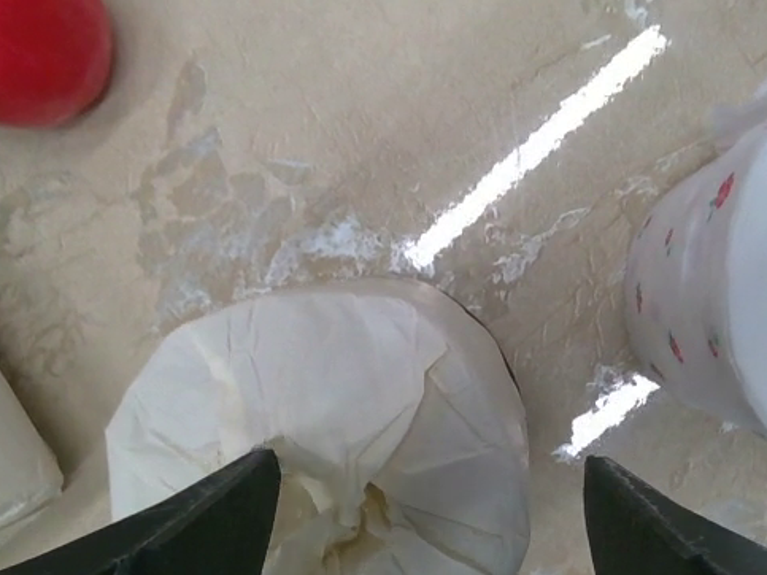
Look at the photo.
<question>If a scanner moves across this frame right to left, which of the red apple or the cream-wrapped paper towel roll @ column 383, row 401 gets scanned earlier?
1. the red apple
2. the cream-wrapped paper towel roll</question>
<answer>2</answer>
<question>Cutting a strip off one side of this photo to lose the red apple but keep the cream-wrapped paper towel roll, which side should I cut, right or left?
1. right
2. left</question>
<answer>2</answer>
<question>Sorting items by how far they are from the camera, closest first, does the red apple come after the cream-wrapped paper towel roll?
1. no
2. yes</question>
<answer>2</answer>
